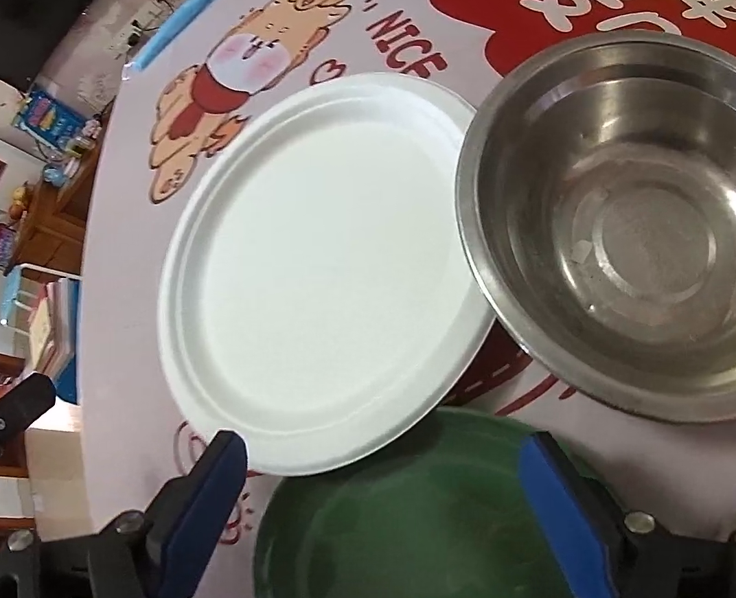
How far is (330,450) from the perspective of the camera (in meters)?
0.165

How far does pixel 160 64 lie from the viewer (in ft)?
1.480

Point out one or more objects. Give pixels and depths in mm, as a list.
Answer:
- steel bowl [656,233]: 137 mm
- green plate [430,590]: 137 mm

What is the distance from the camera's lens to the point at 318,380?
194 millimetres

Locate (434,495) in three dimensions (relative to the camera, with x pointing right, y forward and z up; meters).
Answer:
(0.026, 0.150, -0.076)

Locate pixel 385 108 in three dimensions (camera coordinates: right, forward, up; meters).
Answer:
(0.009, 0.219, 0.107)

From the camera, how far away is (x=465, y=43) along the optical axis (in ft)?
0.694

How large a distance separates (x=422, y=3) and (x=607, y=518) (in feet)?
1.008

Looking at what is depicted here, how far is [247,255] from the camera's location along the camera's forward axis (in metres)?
0.241

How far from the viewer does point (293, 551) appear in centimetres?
17.0

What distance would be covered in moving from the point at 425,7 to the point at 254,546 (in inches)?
13.68

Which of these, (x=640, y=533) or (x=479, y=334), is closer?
(x=640, y=533)

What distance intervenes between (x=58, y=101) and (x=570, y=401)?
235.6 centimetres

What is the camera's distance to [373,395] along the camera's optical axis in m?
0.171

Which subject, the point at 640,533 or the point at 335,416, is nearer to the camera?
the point at 640,533

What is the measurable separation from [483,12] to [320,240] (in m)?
0.178

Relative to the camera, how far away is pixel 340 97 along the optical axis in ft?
0.771

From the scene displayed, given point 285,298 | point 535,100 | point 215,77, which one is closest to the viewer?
point 535,100
